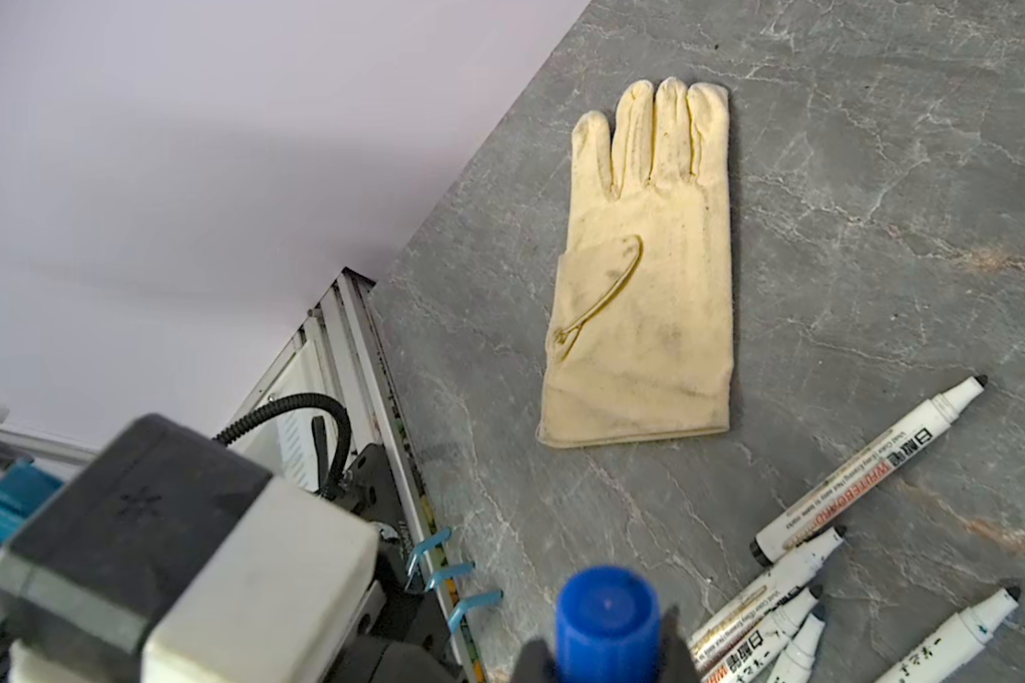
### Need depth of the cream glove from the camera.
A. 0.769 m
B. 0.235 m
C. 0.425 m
C

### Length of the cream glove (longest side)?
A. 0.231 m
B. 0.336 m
A

